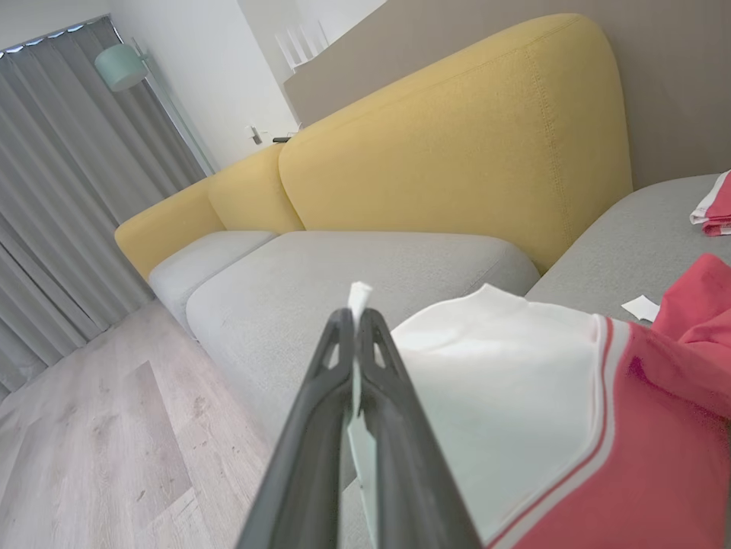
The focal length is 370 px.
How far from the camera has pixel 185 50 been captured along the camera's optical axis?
86.36 inches

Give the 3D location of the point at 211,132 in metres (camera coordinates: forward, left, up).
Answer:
(2.627, 1.095, 1.009)

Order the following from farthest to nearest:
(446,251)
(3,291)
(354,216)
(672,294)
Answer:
(3,291)
(354,216)
(446,251)
(672,294)

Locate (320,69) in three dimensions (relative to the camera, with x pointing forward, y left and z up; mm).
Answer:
(1452, 176, 790)

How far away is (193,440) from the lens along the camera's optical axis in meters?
1.180

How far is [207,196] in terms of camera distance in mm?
2484

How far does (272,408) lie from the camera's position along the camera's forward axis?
2.033ft

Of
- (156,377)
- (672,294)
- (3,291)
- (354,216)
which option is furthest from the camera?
(3,291)

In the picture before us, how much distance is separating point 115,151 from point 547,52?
3.303m

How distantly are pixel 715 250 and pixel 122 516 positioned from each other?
4.736 feet

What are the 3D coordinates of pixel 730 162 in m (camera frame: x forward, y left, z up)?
(0.734, -0.725, 0.224)

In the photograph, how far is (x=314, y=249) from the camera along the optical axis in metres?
1.121

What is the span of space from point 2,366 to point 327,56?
10.579 ft

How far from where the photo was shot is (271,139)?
2.046m

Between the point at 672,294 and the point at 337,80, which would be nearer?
the point at 672,294

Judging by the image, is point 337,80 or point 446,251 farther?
point 337,80

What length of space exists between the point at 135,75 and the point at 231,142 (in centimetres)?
86.7

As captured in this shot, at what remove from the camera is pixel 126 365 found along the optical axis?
202.9 cm

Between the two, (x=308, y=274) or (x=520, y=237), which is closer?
(x=520, y=237)

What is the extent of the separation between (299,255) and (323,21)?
1184mm

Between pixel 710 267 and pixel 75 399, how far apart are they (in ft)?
8.459

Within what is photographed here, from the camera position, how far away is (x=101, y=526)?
99.6cm

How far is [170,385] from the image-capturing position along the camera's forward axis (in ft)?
5.214
